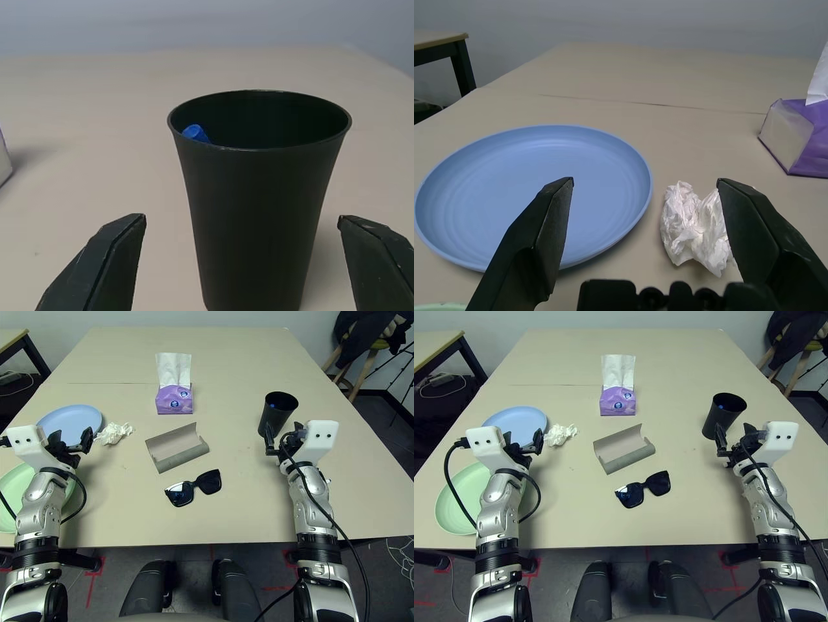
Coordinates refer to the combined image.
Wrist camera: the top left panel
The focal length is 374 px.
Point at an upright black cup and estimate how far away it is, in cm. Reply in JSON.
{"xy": [257, 207], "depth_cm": 15.5}
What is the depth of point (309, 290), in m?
0.231
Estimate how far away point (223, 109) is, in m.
0.205
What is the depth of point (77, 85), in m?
0.711
